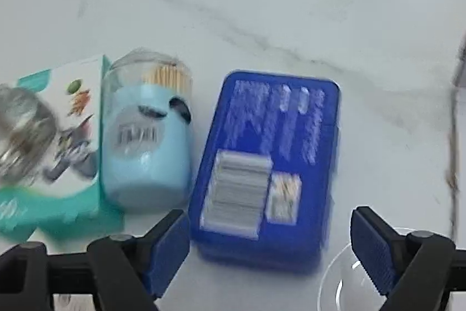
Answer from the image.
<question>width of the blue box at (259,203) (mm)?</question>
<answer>57</answer>
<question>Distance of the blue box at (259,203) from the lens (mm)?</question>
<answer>169</answer>
